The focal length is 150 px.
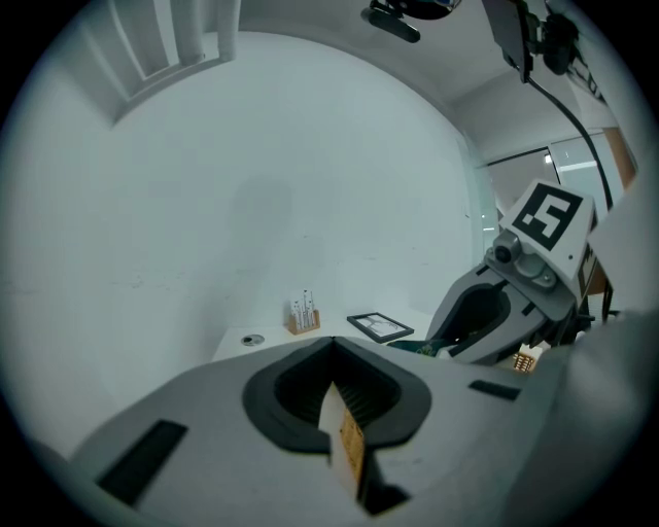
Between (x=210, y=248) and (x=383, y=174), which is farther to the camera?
(x=383, y=174)

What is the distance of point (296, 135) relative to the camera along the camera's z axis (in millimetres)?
447

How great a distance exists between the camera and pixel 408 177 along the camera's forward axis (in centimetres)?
64.4

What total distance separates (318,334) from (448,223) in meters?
0.896

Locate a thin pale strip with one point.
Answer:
[345, 446]

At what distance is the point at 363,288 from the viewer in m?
0.569

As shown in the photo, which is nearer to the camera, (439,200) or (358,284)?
(358,284)

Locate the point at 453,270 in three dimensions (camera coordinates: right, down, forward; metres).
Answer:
(0.732, 0.045, 0.780)

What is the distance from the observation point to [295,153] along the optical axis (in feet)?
1.481

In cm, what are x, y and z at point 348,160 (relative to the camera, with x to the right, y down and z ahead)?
(7.1, -39.2, 52.8)

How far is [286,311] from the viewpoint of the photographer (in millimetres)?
467

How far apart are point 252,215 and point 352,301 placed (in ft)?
1.438

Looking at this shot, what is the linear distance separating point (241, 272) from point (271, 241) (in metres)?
0.125

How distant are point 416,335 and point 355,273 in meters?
0.300

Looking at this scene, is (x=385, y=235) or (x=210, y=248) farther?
(x=385, y=235)

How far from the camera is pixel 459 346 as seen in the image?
97 mm

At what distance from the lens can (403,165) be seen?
633mm

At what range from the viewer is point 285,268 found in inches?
18.20
